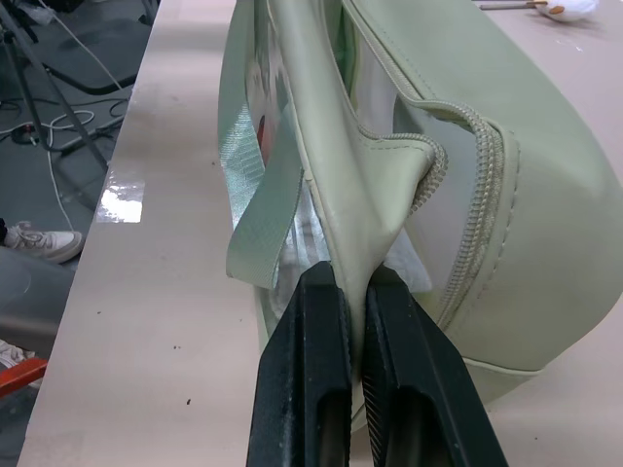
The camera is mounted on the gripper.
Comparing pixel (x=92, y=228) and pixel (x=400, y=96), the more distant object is pixel (x=92, y=228).
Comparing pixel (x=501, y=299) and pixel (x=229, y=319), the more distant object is pixel (x=229, y=319).
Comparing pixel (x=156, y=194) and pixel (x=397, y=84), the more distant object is pixel (x=156, y=194).
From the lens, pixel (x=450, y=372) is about 6 centimeters away.
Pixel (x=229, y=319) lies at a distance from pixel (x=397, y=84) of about 15 centimeters.
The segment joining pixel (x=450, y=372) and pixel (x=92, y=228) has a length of 24 centimeters.
